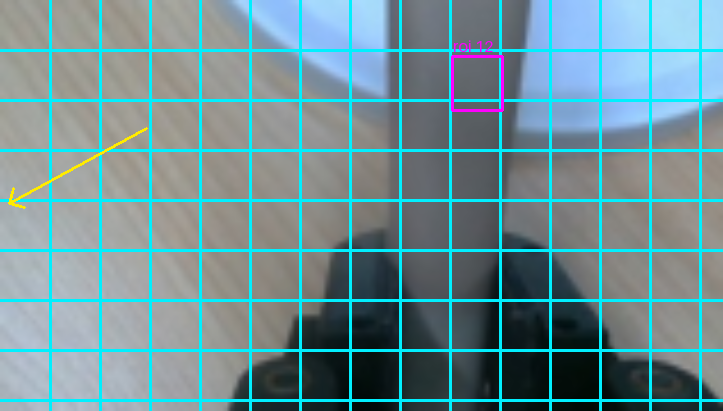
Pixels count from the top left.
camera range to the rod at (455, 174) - 7.7 cm
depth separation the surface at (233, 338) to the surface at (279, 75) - 2.7 cm
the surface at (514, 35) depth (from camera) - 7.1 cm
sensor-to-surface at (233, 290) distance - 14.6 cm
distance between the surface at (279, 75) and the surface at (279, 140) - 1.9 cm
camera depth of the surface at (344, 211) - 15.5 cm
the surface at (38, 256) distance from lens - 14.7 cm
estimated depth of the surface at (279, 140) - 16.1 cm
